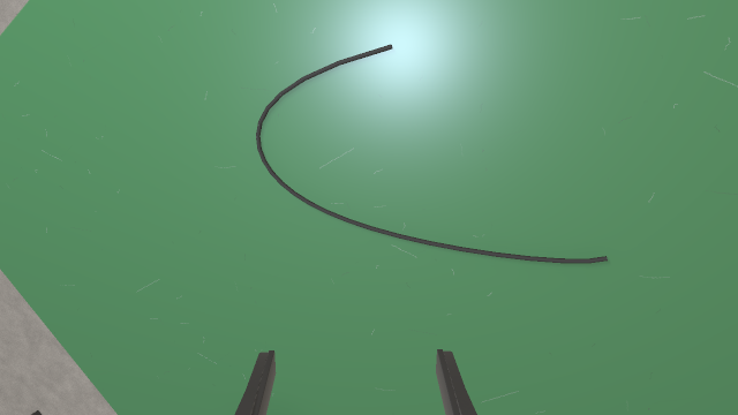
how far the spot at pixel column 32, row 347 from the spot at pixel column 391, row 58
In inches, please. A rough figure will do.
82

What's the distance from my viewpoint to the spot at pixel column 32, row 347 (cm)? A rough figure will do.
193

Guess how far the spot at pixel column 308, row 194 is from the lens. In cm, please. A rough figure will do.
43

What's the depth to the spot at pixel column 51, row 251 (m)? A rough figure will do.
0.54

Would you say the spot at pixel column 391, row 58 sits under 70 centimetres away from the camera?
Yes

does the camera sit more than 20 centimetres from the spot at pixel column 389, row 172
Yes

